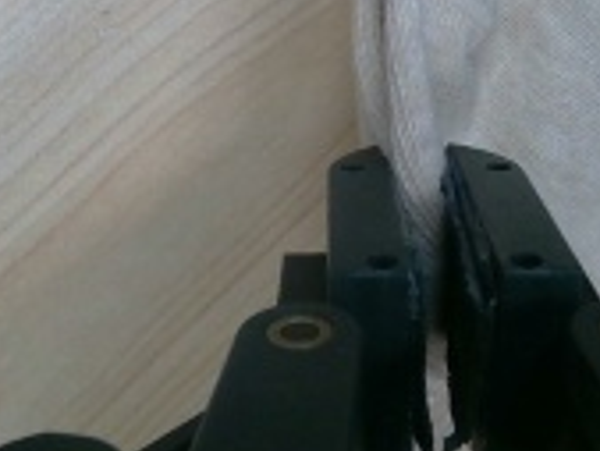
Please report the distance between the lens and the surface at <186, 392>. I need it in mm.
125 millimeters

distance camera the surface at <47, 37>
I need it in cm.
12.0 centimeters

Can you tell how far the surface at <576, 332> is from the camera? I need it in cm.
7.3 centimeters

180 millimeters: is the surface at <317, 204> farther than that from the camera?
No

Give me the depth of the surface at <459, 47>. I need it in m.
0.115 meters

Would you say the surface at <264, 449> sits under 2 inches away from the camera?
No

